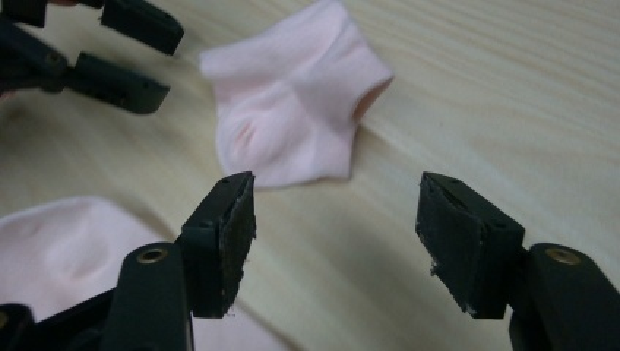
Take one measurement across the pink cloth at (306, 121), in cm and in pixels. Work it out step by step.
Physical span ≈ 7.8 cm
Edge pixels: (286, 19), (318, 178)
Span in the image = √((318 - 286)² + (178 - 19)²) = 162 px
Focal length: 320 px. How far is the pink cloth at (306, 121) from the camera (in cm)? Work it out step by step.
Distance from the camera = focal length · physical span / span in the image = 320 · 7.8 / 162 = 15.4 cm
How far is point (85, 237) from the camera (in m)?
0.168
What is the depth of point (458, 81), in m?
0.160
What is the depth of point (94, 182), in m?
0.186
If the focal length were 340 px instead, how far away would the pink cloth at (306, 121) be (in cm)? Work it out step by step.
Distance from the camera = focal length · physical span / span in the image = 340 · 7.8 / 162 = 16.4 cm
